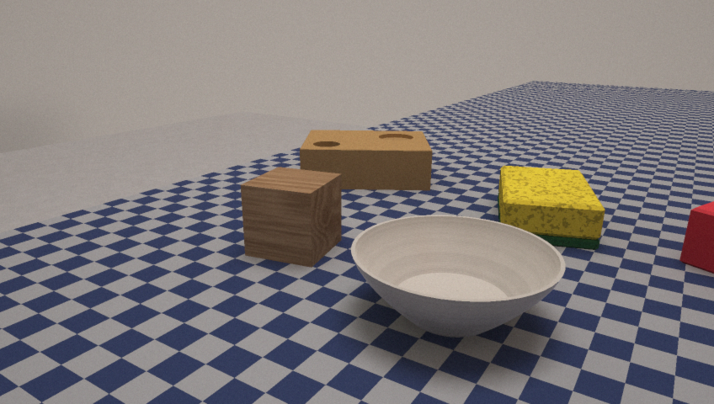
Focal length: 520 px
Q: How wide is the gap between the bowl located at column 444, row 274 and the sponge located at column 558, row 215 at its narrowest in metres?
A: 0.051
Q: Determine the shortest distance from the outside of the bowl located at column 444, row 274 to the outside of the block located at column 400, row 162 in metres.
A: 0.143
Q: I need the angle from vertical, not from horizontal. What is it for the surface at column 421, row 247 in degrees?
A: 39
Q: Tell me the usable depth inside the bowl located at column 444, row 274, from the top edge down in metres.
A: 0.023
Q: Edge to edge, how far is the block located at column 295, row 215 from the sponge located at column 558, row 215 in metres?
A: 0.095
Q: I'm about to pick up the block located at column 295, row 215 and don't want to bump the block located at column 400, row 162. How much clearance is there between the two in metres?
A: 0.090
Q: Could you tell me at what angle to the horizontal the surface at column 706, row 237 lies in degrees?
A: 90
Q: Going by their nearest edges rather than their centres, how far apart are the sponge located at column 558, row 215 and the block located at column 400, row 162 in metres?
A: 0.052
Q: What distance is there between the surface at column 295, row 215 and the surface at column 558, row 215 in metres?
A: 0.151
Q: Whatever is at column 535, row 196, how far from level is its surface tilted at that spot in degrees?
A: 0
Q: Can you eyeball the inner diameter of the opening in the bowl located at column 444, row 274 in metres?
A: 0.085
